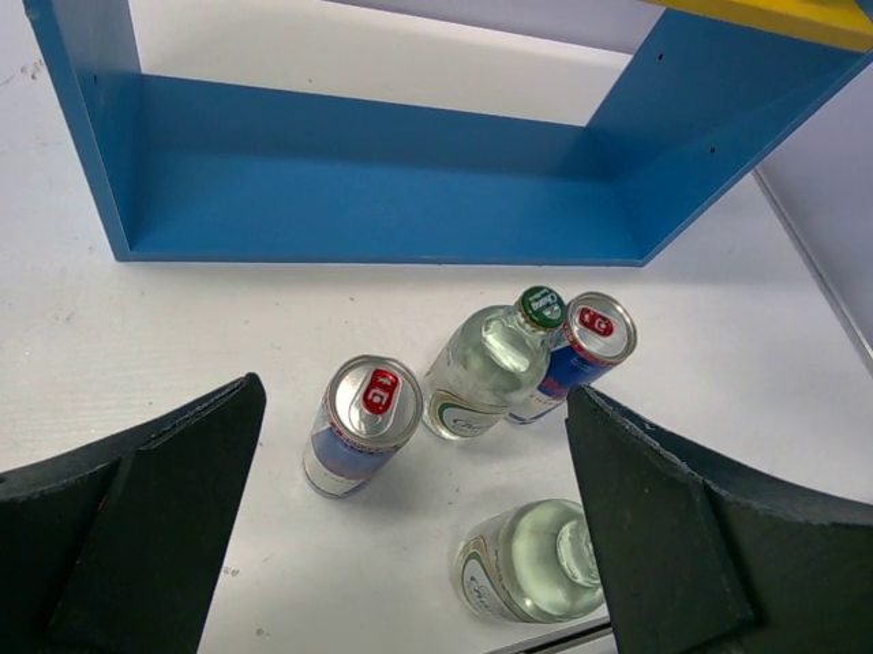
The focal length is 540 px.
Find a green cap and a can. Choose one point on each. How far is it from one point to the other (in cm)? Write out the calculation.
Green cap: pixel (540, 303), depth ~ 29.6 cm
Can: pixel (371, 408), depth ~ 27.4 cm
Difference in the image plane ~ 10.6 cm
Depth difference = 29.6 - 27.4 = 2.2 cm
Straight-line distance = sqrt(difference in the image plane**2 + depth difference**2) = sqrt(10.6**2 + 2.2**2) = 10.8 cm
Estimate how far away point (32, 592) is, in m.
0.07
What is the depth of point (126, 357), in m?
0.38
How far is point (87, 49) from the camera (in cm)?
29.7
